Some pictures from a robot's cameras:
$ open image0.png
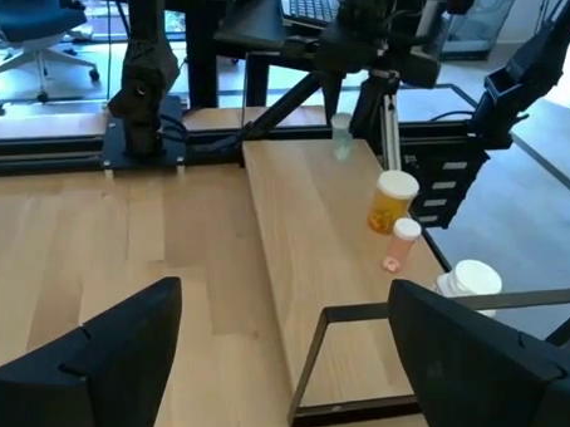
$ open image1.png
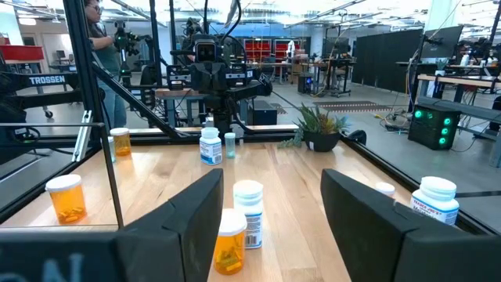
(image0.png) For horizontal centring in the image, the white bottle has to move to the left.
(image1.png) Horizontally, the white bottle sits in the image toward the right.
